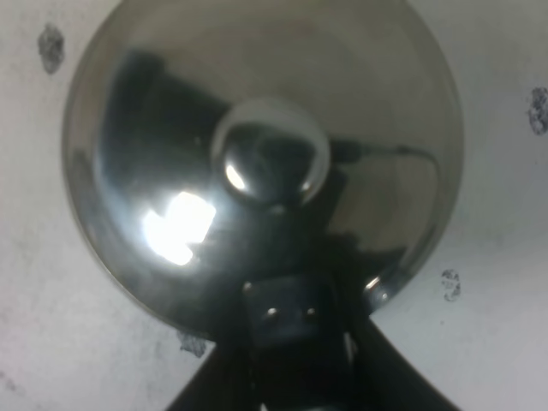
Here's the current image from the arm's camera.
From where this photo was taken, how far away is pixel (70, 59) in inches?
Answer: Roughly 7.2 inches.
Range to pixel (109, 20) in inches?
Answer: I'd say 7.0 inches.
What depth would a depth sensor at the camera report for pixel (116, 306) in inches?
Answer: The camera is 7.6 inches from pixel (116, 306).
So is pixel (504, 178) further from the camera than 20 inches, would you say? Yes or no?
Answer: No
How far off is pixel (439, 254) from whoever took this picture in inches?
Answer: It's roughly 7.3 inches from the lens.
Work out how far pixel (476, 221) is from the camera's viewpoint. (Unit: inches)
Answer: 7.3 inches from the camera.
